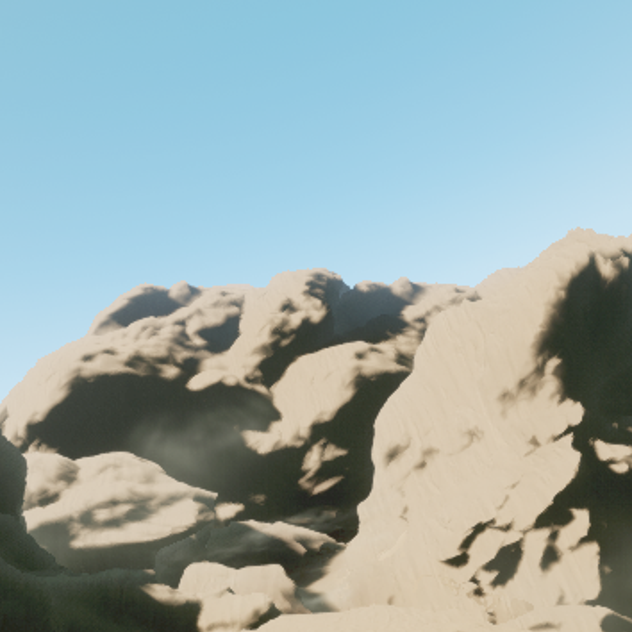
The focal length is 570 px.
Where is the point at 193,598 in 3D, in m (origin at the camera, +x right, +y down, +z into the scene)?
(-11.16, 26.13, 49.37)

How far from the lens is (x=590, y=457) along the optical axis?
200 feet

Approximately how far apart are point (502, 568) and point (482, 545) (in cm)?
306

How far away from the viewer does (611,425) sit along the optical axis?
6293 centimetres

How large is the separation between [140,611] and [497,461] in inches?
1703

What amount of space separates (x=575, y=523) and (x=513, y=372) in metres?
20.2

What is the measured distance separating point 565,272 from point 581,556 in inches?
1288

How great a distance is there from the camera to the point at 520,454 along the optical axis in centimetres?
6498

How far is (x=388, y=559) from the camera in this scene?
69.0 m

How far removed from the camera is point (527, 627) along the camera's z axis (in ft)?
169

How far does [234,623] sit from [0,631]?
19875 mm

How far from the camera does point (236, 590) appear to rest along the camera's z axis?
6685 cm

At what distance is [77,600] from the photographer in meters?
43.0

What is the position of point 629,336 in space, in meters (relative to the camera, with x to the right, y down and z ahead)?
(39.15, 3.07, 70.92)

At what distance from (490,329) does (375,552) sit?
34216 millimetres

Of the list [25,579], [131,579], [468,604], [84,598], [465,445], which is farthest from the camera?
[465,445]

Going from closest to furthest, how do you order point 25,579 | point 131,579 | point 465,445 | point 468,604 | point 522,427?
point 25,579 < point 131,579 < point 468,604 < point 522,427 < point 465,445

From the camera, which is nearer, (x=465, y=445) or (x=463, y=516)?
(x=463, y=516)

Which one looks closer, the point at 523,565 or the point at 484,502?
the point at 523,565

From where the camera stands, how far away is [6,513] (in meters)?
53.7

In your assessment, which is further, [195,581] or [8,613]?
[195,581]

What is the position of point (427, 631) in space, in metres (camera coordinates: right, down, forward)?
(6.39, 18.04, 30.23)

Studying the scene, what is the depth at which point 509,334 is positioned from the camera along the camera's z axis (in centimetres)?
7116
